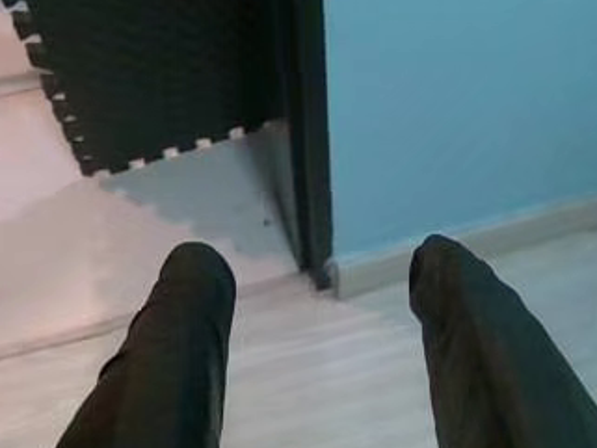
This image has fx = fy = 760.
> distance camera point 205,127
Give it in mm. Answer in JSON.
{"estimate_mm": 1017}
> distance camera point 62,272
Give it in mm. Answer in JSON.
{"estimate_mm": 966}
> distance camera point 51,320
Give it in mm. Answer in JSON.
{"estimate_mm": 926}
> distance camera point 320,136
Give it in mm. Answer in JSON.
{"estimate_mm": 741}
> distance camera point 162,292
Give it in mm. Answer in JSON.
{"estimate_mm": 89}
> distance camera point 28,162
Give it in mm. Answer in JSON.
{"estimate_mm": 1079}
